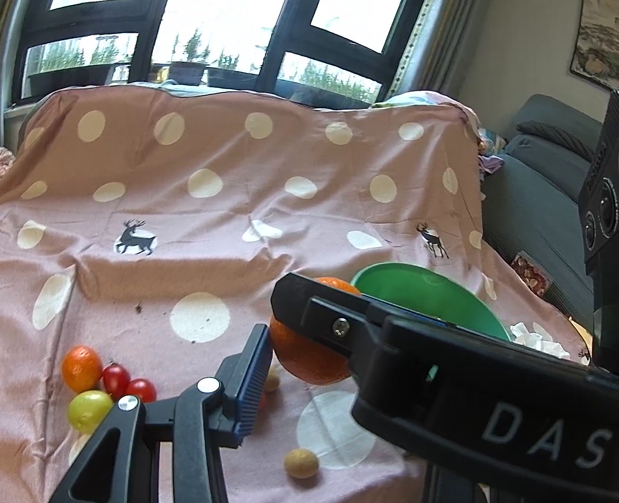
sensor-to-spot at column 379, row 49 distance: 1.182 m
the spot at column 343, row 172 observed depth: 0.629 m
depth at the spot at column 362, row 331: 0.068 m
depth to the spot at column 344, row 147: 0.640 m
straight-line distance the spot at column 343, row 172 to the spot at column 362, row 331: 0.601 m
